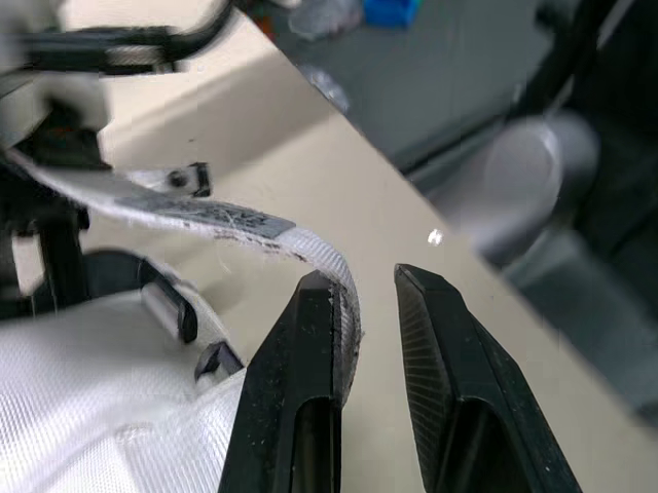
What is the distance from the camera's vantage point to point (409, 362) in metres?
0.080

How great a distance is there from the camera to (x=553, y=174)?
311 mm

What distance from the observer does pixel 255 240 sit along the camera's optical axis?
80 millimetres

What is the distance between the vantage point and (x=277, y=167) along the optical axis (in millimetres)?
209

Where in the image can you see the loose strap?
(196, 211)

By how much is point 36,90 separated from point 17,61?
1.8 centimetres

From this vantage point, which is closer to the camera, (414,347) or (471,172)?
(414,347)

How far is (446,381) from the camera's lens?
0.201 feet

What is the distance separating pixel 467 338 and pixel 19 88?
0.110m

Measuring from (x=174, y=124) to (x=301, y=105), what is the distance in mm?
76

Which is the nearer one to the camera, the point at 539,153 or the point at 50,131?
the point at 50,131

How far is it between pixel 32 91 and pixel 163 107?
15.9 centimetres

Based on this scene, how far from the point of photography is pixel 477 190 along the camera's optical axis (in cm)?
34.0

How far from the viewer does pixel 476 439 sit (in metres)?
0.061

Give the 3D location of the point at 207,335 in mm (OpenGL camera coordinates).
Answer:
(-40, -29, -132)

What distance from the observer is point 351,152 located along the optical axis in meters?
0.209

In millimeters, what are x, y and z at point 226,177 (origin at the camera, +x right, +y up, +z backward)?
(-54, 36, -210)
